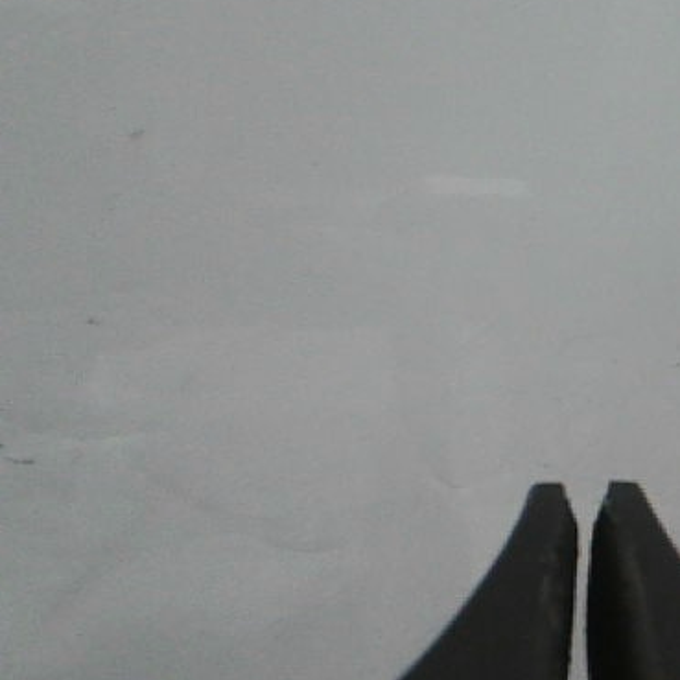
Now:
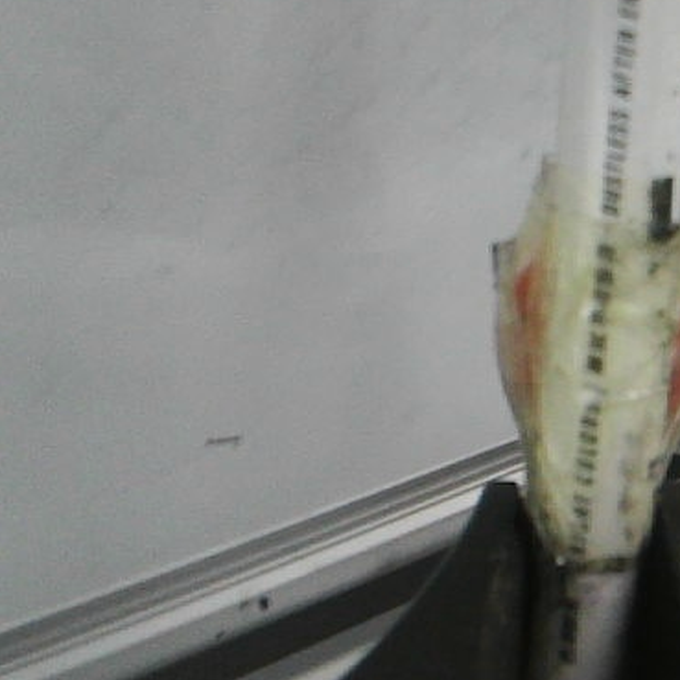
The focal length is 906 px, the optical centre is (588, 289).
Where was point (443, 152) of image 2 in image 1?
hidden
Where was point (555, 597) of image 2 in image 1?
moved
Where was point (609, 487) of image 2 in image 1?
out of view
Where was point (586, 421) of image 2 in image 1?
out of view
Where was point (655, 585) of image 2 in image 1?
on the gripper
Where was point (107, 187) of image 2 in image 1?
hidden
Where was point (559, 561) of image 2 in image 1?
moved
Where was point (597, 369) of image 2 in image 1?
out of view
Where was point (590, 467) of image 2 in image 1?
out of view
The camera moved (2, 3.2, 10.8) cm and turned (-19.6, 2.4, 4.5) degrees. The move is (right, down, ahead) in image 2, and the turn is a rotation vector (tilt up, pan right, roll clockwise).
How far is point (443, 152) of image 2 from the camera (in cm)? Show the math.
Match in image 1: hidden, so can't triangulate
Depth: about 15.8 cm
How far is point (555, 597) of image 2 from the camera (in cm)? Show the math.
Match in image 1: it moved, so can't triangulate
Depth: about 10.1 cm
